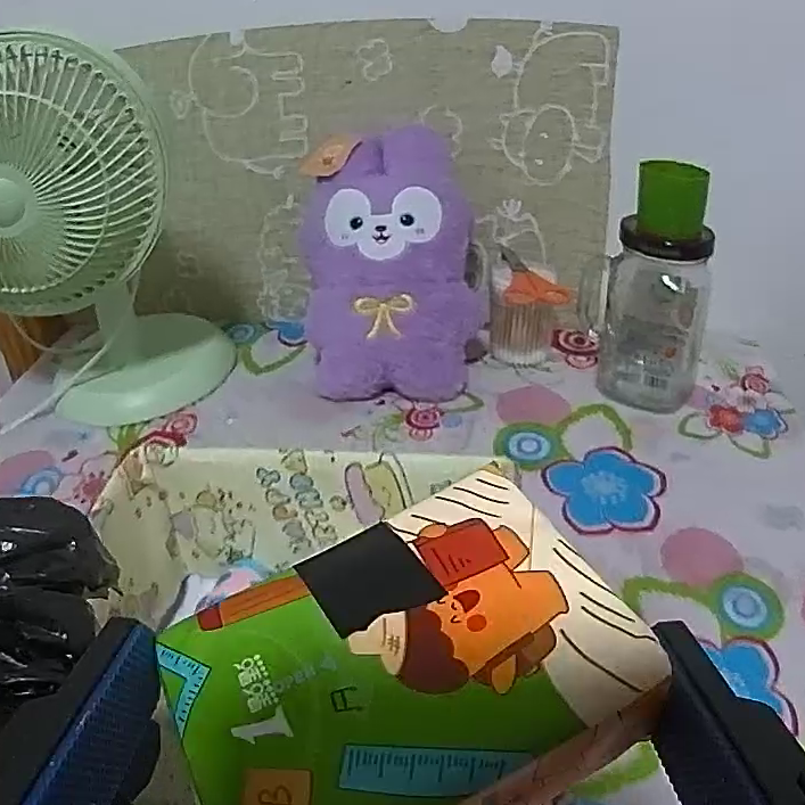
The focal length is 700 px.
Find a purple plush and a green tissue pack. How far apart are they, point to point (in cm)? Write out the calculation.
Purple plush: at (393, 267), depth ~ 51.6 cm
Green tissue pack: at (404, 688), depth ~ 9.6 cm
Gap across the image ~ 16.7 cm
Depth gap = 51.6 - 9.6 = 42.0 cm
Total distance = sqrt(gap across the image**2 + depth gap**2) = sqrt(16.7**2 + 42.0**2) = 45.2 cm
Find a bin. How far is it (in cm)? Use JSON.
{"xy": [268, 494], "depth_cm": 34.6}
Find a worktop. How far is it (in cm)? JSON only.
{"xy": [746, 574], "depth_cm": 38.2}
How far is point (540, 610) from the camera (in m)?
0.101
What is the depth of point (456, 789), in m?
0.086
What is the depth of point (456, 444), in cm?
50.4
